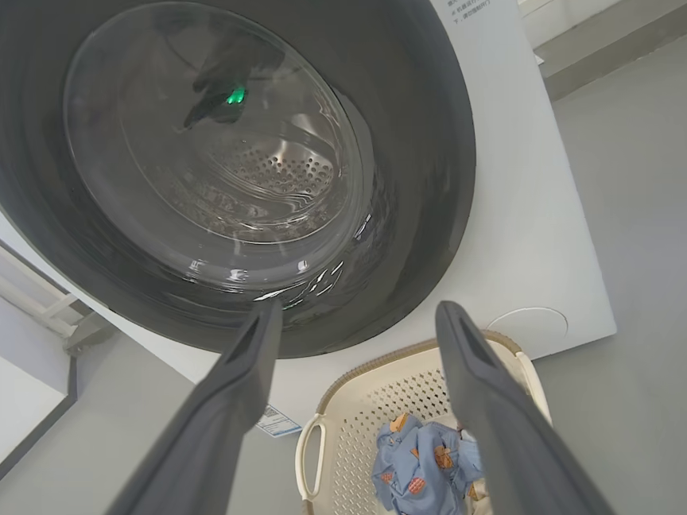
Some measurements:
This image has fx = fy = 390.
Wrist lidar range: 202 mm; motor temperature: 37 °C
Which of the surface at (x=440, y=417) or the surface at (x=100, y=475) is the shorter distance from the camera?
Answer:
the surface at (x=440, y=417)
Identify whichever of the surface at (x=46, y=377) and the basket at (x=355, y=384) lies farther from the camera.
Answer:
the surface at (x=46, y=377)
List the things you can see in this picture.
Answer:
I can see a white washing machine with a dark round door, a cream laundry basket, a blue patterned cloth, two grey gripper fingers and a grey floor.
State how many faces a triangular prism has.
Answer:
A triangular prism has five faces.
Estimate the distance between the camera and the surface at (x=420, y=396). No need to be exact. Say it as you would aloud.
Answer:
five hundred sixty-one millimetres
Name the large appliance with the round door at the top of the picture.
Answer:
A front-loading washing machine.
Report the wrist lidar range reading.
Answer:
The wrist lidar range reads 202 mm.
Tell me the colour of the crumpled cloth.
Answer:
The crumpled cloth is mostly blue, with some orange patches.
